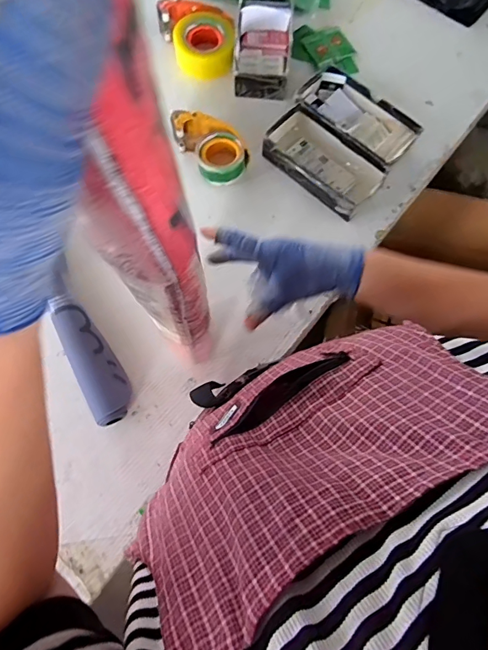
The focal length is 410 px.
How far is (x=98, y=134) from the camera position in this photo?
0.151 metres

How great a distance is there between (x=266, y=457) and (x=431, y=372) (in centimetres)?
12.8

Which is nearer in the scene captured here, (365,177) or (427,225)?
(365,177)

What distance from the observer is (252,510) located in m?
0.243

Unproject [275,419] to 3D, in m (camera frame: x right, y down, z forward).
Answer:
(0.024, 0.071, 0.315)

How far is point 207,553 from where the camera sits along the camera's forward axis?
238 mm

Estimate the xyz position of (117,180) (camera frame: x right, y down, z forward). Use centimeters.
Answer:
(-5.3, -6.1, 17.5)

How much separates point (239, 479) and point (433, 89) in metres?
0.859

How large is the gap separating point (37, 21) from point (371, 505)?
23.8 cm

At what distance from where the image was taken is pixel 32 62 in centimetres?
10.1

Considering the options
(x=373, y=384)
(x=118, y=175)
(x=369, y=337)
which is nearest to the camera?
(x=118, y=175)

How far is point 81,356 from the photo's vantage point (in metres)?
0.617

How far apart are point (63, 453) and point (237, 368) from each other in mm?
288

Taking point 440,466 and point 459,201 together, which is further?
point 459,201

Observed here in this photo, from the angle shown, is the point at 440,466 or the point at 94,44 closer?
the point at 94,44

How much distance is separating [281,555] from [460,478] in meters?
0.101

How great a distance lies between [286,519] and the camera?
227mm

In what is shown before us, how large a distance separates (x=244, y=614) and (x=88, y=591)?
47.1 centimetres

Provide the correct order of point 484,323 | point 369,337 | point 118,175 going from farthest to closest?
point 484,323
point 369,337
point 118,175

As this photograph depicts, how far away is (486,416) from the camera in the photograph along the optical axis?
24.2 centimetres

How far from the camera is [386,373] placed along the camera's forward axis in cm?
30.4

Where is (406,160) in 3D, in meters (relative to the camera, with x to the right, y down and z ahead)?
(0.304, -0.307, 0.775)

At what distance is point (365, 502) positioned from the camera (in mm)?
223
